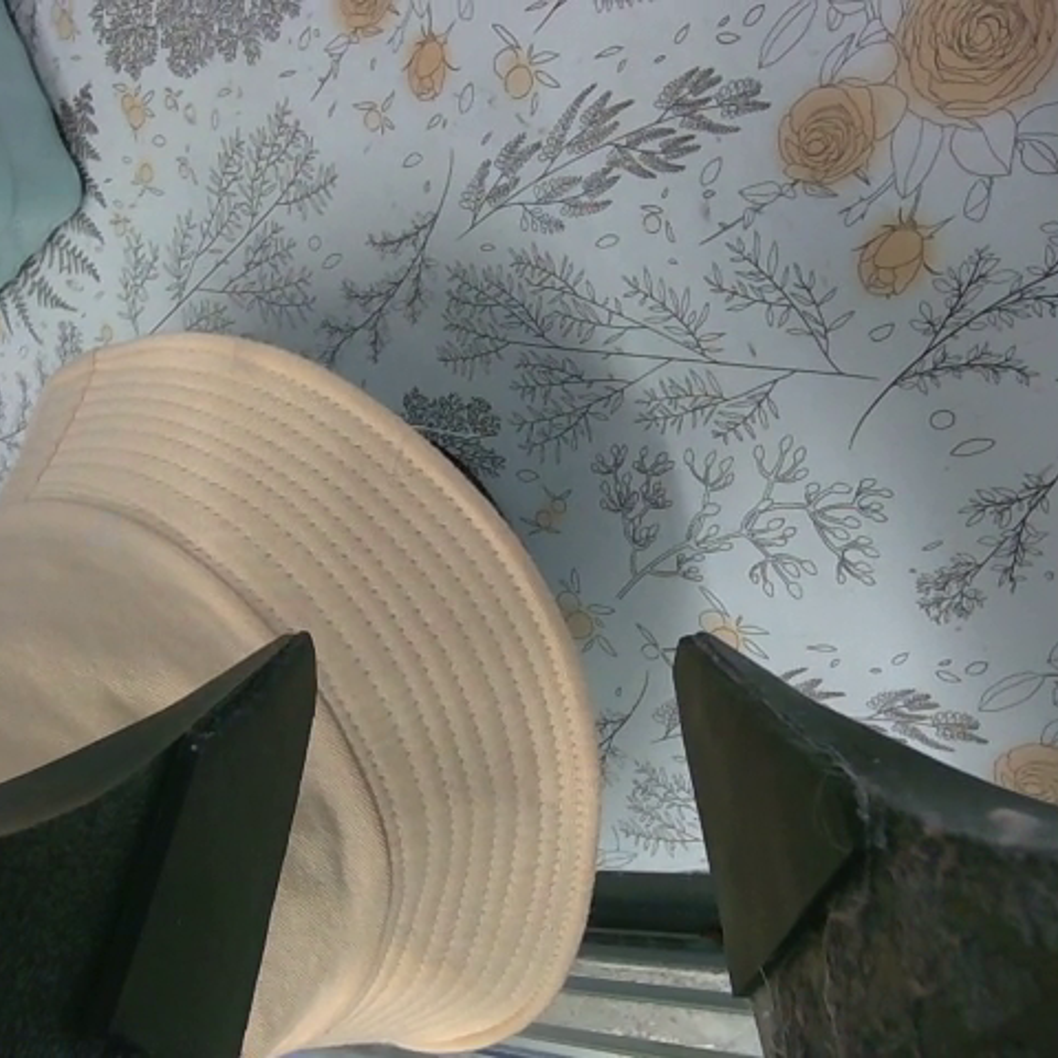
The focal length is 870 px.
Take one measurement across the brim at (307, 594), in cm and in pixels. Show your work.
True size ≈ 21.9 cm
Edge pixels: (134, 342), (566, 971)
Size in the image = sqrt((566 - 134)^2 + (971 - 342)^2) = 763 px
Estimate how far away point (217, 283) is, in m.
0.391
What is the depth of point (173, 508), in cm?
21.8
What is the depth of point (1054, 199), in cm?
21.9
